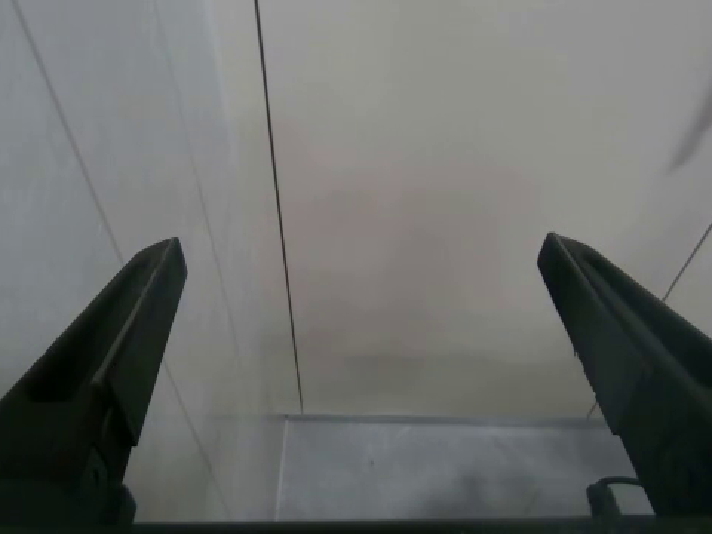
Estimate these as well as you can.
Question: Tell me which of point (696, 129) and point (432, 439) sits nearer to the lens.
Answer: Point (696, 129)

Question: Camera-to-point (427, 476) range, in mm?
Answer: 701 millimetres

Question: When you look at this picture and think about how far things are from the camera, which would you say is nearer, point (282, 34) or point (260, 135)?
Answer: Point (282, 34)

